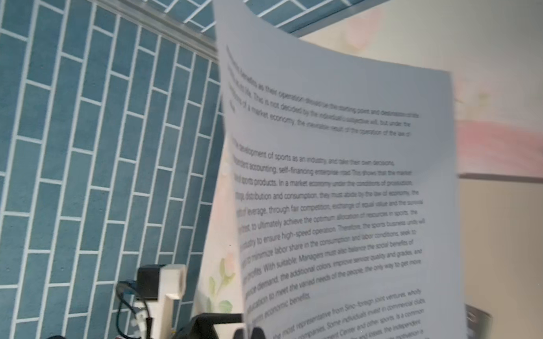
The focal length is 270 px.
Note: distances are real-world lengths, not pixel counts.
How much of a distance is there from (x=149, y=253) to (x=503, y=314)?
59.6cm

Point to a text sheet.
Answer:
(352,209)

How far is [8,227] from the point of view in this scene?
417 millimetres

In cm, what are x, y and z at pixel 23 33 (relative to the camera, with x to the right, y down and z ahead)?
(-41.7, -21.4, 41.9)

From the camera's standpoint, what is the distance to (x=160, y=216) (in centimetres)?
59.4

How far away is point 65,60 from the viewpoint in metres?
0.459

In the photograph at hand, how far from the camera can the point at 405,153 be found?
0.516 ft

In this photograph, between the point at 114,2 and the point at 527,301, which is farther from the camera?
the point at 114,2

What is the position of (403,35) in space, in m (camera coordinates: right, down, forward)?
(0.155, -0.149, 0.347)

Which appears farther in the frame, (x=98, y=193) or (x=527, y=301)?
(x=98, y=193)

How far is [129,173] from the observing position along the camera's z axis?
1.781 ft

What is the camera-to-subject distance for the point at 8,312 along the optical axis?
422 millimetres

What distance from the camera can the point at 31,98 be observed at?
430mm

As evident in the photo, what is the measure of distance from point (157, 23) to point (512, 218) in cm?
61.7

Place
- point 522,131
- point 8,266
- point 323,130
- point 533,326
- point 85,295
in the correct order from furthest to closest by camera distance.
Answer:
point 85,295, point 8,266, point 522,131, point 533,326, point 323,130

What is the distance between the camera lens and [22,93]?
0.422m

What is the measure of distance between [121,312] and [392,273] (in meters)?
0.626

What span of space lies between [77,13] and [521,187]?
665 mm
